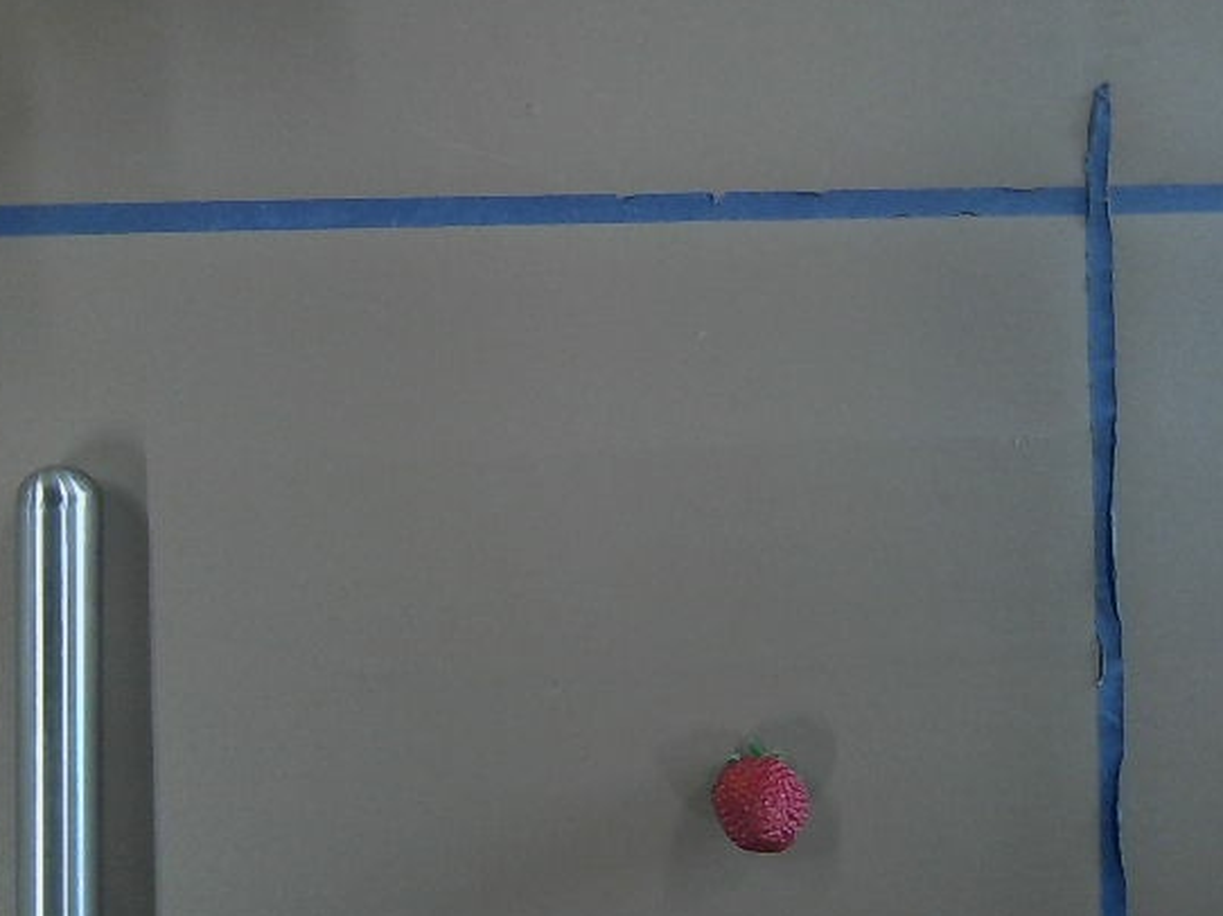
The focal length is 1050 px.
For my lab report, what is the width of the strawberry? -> 3.2 centimeters
